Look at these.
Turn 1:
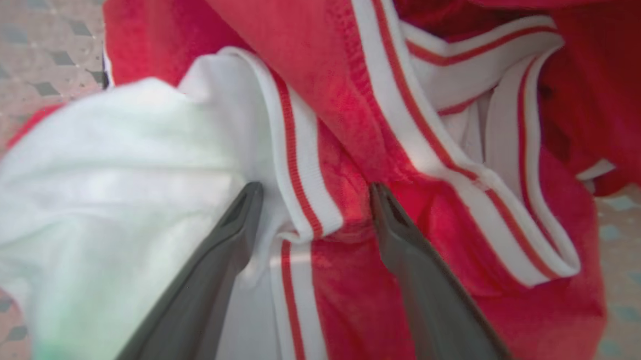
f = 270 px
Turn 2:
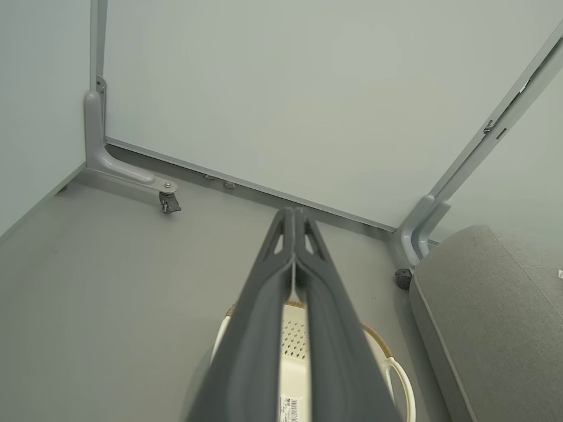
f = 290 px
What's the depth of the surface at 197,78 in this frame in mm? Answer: 670 mm
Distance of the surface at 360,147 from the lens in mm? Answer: 784 mm
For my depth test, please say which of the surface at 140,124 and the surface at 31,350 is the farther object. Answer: the surface at 140,124
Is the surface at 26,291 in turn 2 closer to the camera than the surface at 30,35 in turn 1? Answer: no
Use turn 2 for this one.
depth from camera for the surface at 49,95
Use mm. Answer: 462 mm
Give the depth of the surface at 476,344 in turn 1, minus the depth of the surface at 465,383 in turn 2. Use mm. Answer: -468 mm
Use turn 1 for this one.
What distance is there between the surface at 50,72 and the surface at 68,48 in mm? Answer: 10 mm
